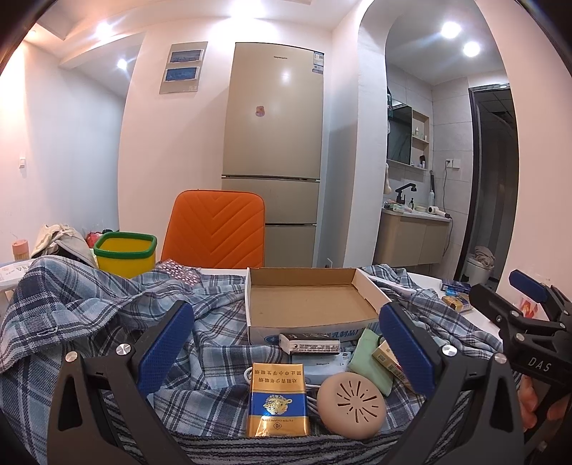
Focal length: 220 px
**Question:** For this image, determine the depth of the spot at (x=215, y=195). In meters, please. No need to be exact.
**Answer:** 0.7m

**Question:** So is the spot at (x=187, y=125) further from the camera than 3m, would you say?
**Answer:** nope

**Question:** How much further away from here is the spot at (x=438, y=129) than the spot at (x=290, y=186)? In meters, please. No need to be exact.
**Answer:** 0.5m

